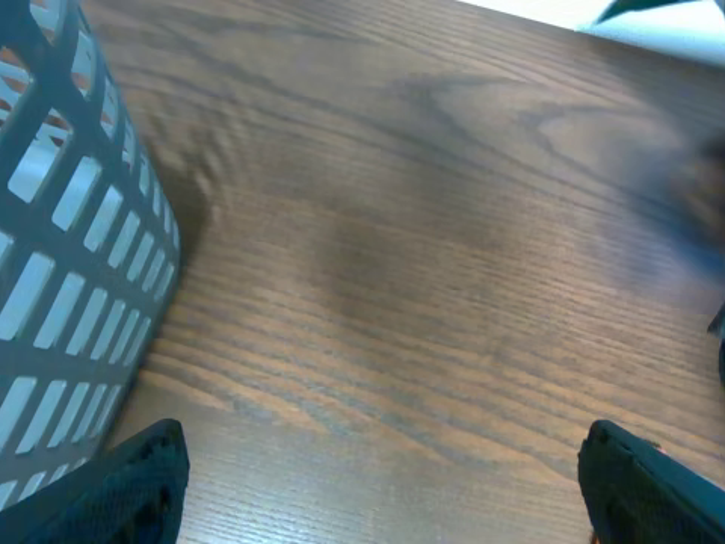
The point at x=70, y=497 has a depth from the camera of 6cm.
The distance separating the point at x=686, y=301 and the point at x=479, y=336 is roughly 15cm.
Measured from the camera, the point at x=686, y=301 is 33cm away.
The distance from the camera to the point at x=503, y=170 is 36cm.
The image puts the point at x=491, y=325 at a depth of 32cm.
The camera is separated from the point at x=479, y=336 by 32cm.
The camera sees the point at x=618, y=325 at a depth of 33cm.
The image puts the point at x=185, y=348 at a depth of 31cm.
